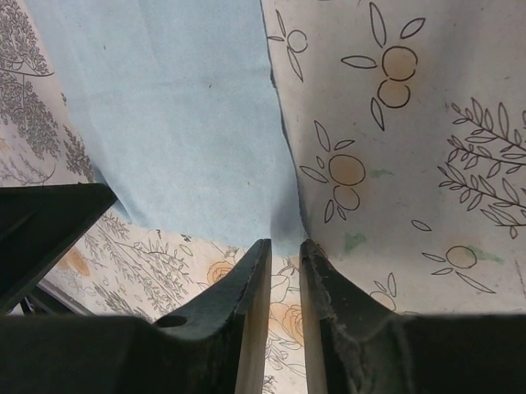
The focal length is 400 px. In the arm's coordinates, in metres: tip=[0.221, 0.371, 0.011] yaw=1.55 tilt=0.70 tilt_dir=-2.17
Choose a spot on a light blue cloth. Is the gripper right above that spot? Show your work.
Light blue cloth: pixel (155, 39)
Where the gripper would land: (294, 240)
Offset right in the picture ≈ -0.061 m
Offset up in the picture ≈ 0.070 m
Picture right, in the arm's axes = (cos(yaw), sin(yaw)) = (cos(1.55), sin(1.55)) = (0.021, 1.000)
Picture up, in the arm's axes = (-sin(yaw), cos(yaw)) = (-1.000, 0.021)
Move = offset right × picture right + offset up × picture up = -0.061 × (0.021, 1.000) + 0.070 × (-1.000, 0.021) = (-0.071, -0.060) m
Target = tip + move = (0.221, 0.371) + (-0.071, -0.060) = (0.150, 0.311) m
Length of the move = √((-0.071)² + (-0.060)²) = 0.093 m
Lined up (within 0.02 m)? 0.093 ≥ 0.02, so no
